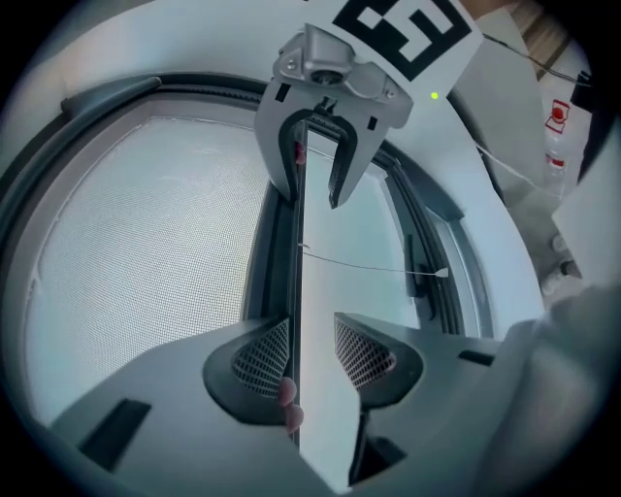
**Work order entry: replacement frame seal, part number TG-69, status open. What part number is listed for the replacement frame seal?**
TG-69

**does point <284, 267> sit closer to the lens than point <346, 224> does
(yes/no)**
Yes

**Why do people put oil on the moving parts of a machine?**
Oil reduces friction, so the parts move smoothly and wear out more slowly.

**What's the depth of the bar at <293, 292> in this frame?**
110 mm

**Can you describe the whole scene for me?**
A wide-angle camera looks past the grey jaws near it toward another grey gripper, with a long dark strip running between them. Below are pale panels in dark frames, the left one with a mesh texture, and a thin white cord crosses the right side. A black-and-white square marker is at the top, and clear plastic with red markings is off to the right.

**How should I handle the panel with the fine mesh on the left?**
Hold it by its frame and avoid pressing on the mesh, which could stretch or tear.

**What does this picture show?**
It is a fisheye view of grey grippers around a long, thin dark strip, above pale panels with dark frames, one of them covered in fine mesh.

